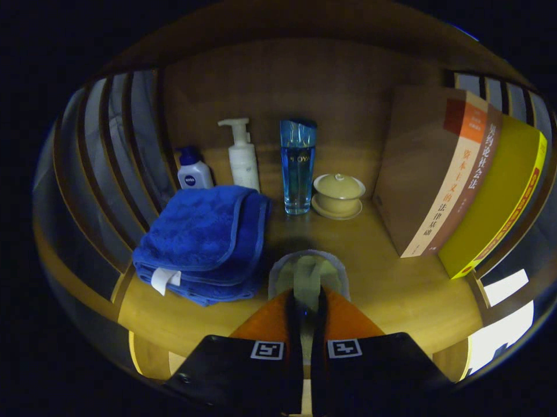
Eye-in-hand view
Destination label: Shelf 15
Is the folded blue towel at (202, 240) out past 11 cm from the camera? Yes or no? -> Yes
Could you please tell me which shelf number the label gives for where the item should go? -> The item should go to shelf 15.
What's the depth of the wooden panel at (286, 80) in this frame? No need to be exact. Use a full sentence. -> The z-distance from the camera to the wooden panel at (286, 80) is 26 cm.
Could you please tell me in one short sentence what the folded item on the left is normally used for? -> It is a towel, normally used for drying or wiping things.
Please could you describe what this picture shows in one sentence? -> A gripper with black and orange fingers reaches into a wooden shelf holding a folded blue towel, a few bottles, a lidded cup on a saucer and some thick books.
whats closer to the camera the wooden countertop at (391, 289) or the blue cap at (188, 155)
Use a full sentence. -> In the depth comparison of the wooden countertop at (391, 289) and the blue cap at (188, 155), the closer one is the wooden countertop.
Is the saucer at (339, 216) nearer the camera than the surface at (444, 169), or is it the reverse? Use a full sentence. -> Between the saucer at (339, 216) and the surface at (444, 169), the one more in the foreground is the surface at (444, 169).
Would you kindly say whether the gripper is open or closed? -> Closed, or nearly so.
